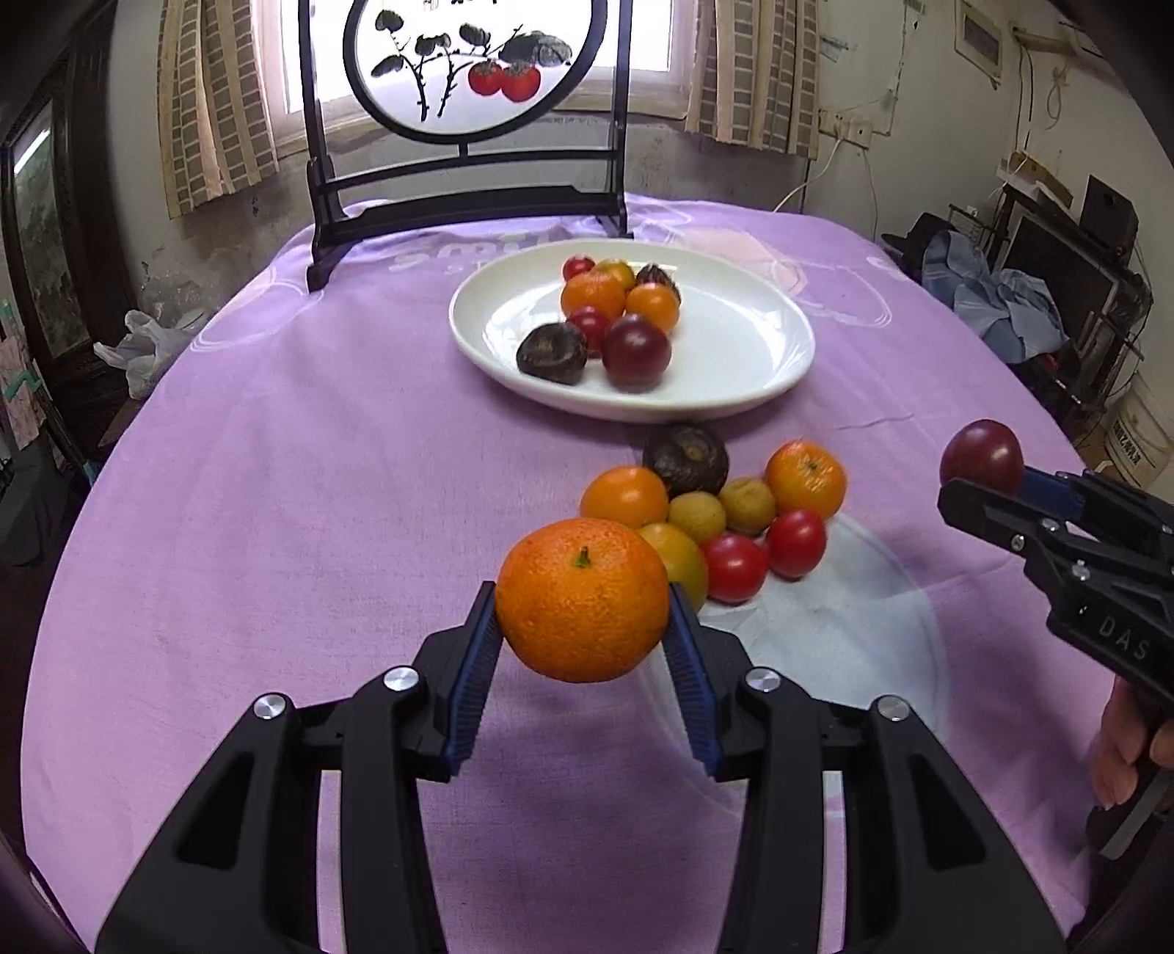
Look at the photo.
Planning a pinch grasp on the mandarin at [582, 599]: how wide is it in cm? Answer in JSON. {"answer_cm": 4.1}
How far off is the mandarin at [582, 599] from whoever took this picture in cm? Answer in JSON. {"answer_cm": 9.6}
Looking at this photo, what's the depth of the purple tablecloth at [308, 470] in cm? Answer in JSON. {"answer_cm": 22.0}
